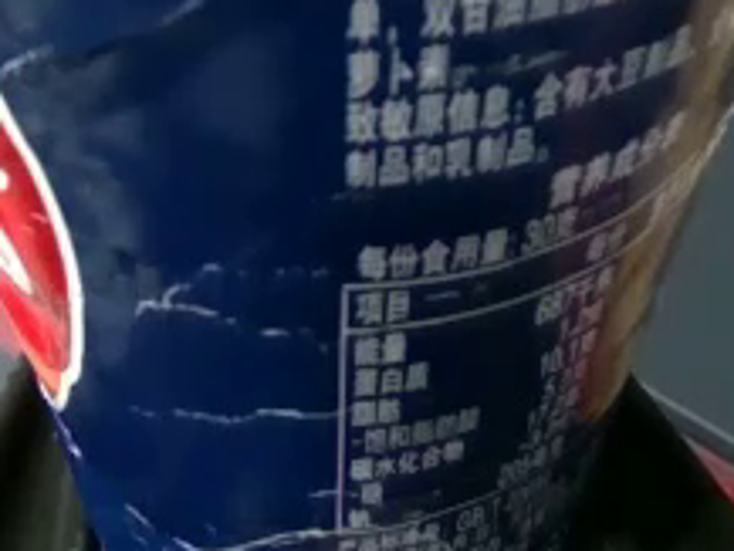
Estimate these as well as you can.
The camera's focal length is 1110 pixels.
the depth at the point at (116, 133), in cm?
Approximately 5.5cm.
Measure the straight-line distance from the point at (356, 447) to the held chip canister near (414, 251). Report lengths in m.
Straight line: 0.017m.
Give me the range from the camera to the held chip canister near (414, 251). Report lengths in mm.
About 61mm from the camera.
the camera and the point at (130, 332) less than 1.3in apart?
No.
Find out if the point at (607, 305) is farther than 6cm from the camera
Yes.
